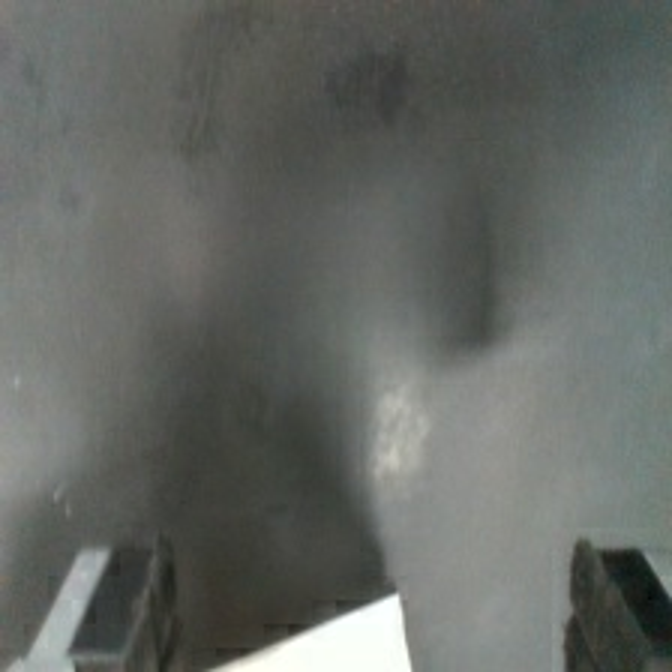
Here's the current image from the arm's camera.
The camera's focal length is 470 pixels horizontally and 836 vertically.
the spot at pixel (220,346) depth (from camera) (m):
0.095
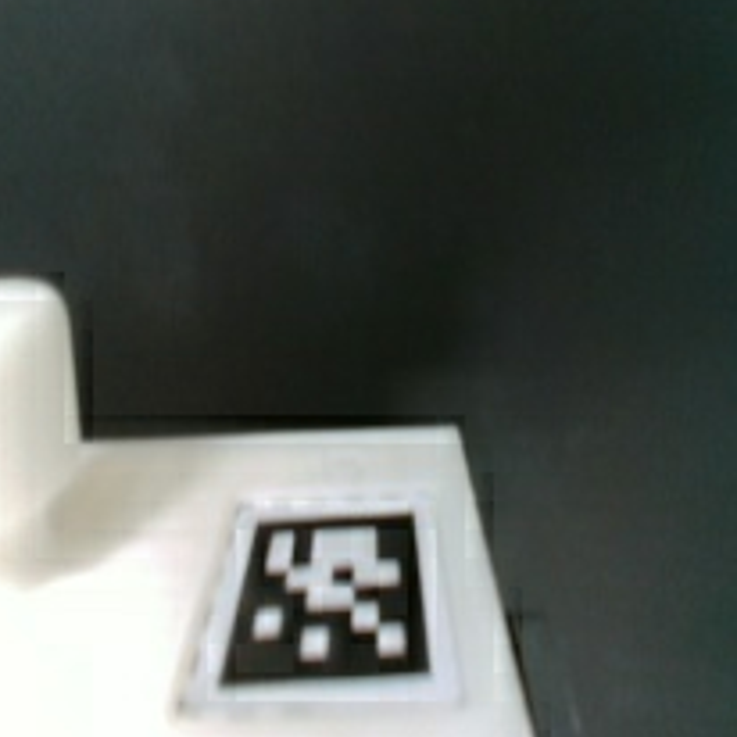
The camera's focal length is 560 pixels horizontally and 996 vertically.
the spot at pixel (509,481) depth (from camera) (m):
0.113
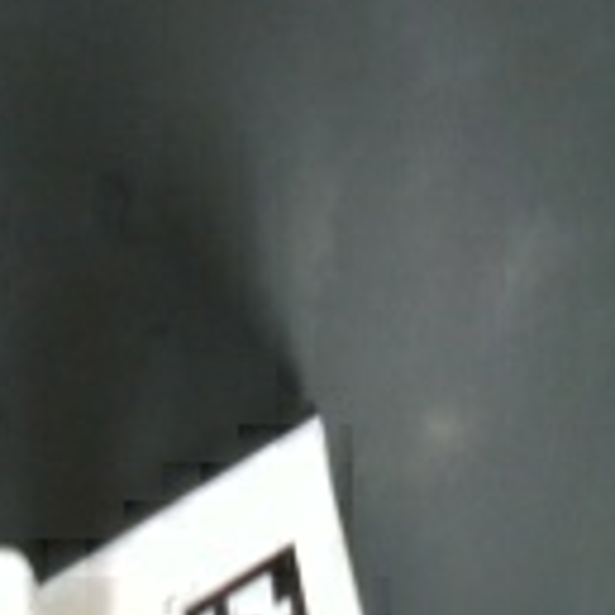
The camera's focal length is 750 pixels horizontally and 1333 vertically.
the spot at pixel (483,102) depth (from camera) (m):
0.141
